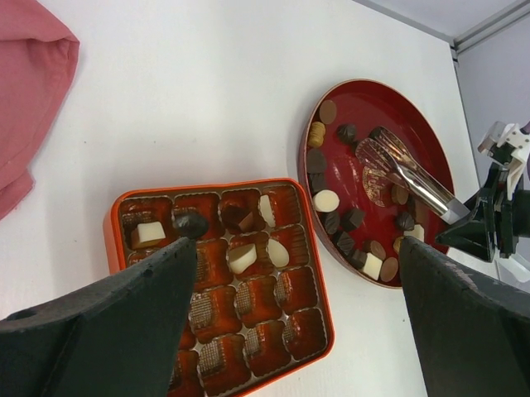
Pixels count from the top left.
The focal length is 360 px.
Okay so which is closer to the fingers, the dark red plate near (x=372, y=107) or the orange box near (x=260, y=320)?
orange box
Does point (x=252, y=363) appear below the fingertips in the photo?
yes
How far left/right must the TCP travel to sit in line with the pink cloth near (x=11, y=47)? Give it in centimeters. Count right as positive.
-21.4
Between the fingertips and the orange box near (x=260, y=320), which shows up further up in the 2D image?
the fingertips
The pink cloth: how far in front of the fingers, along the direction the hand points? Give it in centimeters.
17.8
